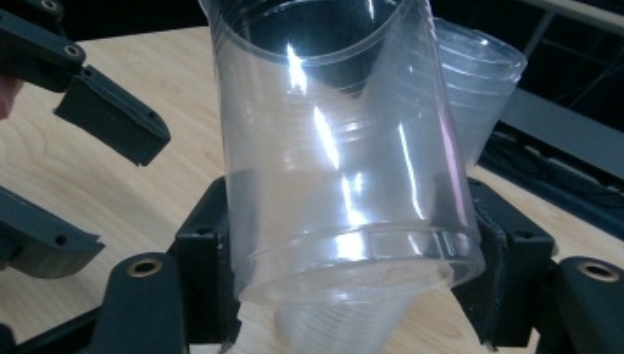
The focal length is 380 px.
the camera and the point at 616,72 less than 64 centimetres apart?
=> nope
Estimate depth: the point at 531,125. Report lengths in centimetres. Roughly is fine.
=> Roughly 154 centimetres from the viewpoint.
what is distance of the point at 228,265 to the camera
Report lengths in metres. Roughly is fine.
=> About 0.08 metres from the camera.
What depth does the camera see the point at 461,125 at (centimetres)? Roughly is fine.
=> I'd estimate 14 centimetres.
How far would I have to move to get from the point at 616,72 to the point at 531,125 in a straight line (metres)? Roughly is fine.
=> Approximately 0.41 metres.
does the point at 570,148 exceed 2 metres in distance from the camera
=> nope
